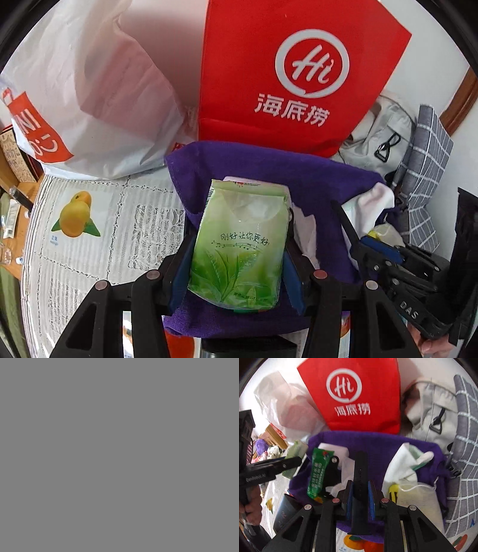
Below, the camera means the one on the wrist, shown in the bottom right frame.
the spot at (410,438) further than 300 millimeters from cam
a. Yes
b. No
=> b.
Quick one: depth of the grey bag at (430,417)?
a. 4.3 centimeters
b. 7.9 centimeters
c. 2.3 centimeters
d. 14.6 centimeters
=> d.
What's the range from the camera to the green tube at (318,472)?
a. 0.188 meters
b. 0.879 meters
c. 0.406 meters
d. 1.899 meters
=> a.
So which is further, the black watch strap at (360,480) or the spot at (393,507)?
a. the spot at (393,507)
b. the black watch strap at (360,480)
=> b.
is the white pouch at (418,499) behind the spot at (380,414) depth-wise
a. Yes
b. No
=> b.
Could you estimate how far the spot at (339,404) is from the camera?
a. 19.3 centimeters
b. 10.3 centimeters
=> a.
